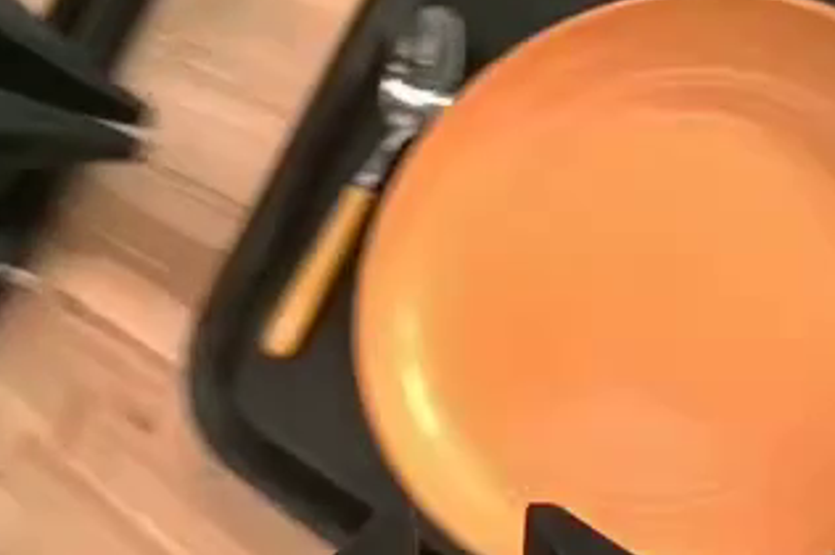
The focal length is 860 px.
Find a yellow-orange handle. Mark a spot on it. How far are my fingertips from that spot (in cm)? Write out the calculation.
Where the fingertips would meet: pixel (481, 539), depth ≈ 10.9 cm
Yellow-orange handle: pixel (302, 302), depth ≈ 44.9 cm
Ahead = object depth - fingertip depth = 44.9 - 10.9 = 34.0 cm
Right of the fingertips ≈ -6.1 cm
Down from the fingertips ≈ -6.6 cm
Total distance = sqrt(ahead^2 + right^2 + down^2) = sqrt(34.0^2 + (-6.1)^2 + (-6.6)^2) = 35.2 cm
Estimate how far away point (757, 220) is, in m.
0.349
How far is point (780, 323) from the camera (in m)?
0.337
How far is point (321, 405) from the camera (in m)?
0.440
